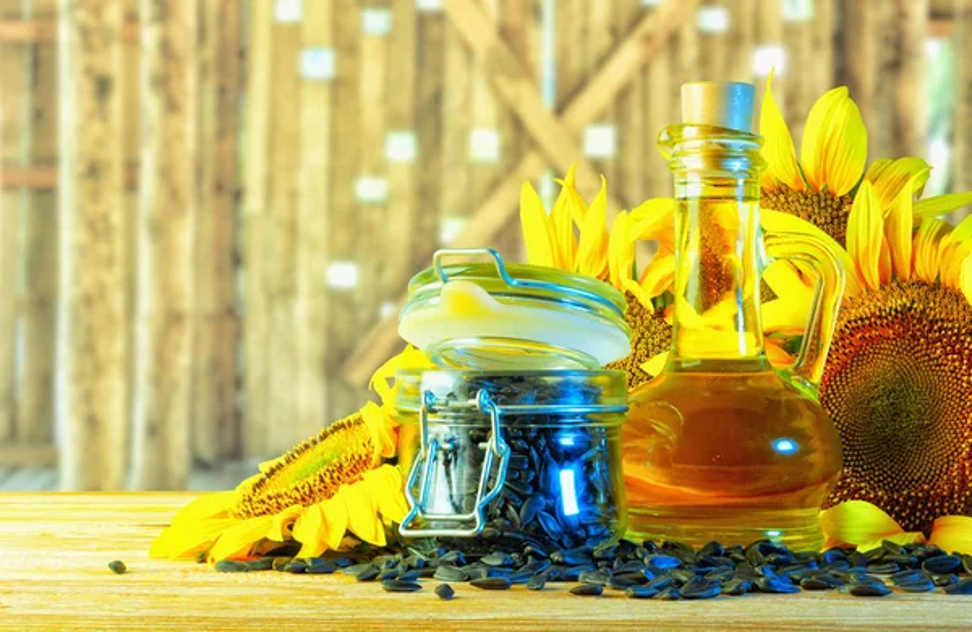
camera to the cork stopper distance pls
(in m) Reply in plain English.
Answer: The distance from the camera to the cork stopper is 0.902 m.
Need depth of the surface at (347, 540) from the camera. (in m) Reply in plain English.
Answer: The distance from the camera to the surface at (347, 540) is 0.942 m.
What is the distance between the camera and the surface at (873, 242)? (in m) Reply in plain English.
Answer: The surface at (873, 242) sits 0.985 m from the camera.
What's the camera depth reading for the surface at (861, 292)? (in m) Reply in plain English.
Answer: The distance from the camera to the surface at (861, 292) is 1.005 m.
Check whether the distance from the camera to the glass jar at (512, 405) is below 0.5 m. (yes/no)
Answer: no
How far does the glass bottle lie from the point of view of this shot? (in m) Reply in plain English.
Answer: The camera is separated from the glass bottle by 0.917 m.
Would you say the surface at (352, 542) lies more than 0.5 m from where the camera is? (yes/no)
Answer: yes
